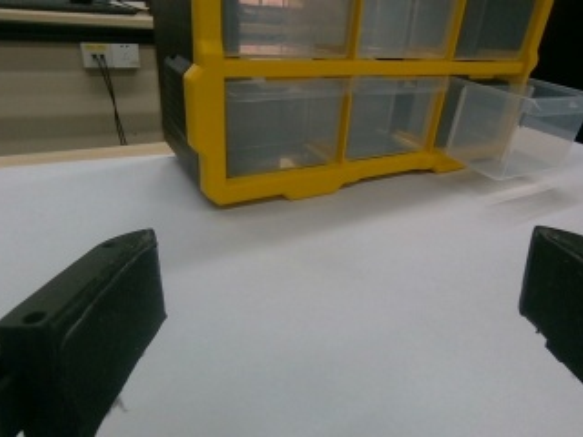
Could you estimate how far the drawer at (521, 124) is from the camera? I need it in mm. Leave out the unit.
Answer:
353
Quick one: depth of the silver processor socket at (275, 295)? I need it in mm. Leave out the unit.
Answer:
Can't see any silver processor socket
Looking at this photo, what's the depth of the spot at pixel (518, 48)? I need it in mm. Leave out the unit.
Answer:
437
